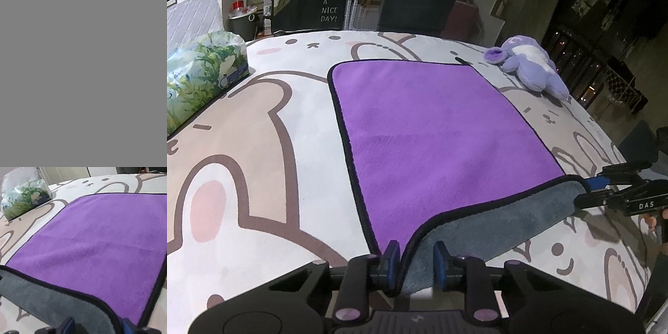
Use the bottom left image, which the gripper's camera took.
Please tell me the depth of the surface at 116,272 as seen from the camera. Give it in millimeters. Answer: 214 millimeters
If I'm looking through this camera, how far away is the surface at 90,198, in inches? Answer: 17 inches
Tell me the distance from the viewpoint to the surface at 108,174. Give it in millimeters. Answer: 2126 millimeters
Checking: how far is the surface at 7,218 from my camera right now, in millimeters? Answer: 565 millimeters
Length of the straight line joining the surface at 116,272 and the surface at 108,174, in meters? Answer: 2.21 meters
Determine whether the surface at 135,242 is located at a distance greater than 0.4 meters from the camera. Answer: No
